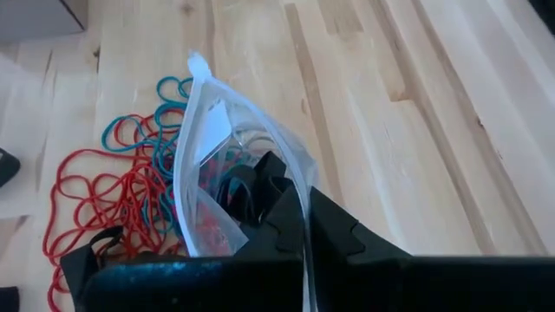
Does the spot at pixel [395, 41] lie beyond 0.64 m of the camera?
No
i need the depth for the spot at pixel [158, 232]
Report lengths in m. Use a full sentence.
From where the picture was taken, the spot at pixel [158, 232] is about 0.239 m away.
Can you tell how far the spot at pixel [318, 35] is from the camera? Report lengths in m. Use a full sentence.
Looking through the camera, the spot at pixel [318, 35] is about 0.332 m away.
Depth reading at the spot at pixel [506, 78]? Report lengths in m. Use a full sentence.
From the viewpoint of this photo, the spot at pixel [506, 78] is 0.313 m away.
